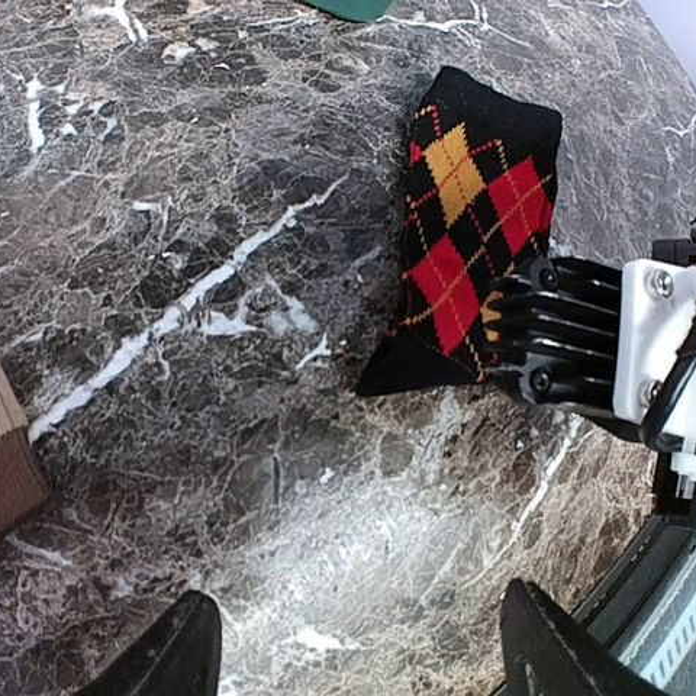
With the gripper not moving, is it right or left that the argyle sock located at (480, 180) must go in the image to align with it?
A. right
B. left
B.

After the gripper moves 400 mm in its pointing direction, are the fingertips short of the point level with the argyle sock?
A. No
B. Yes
A.

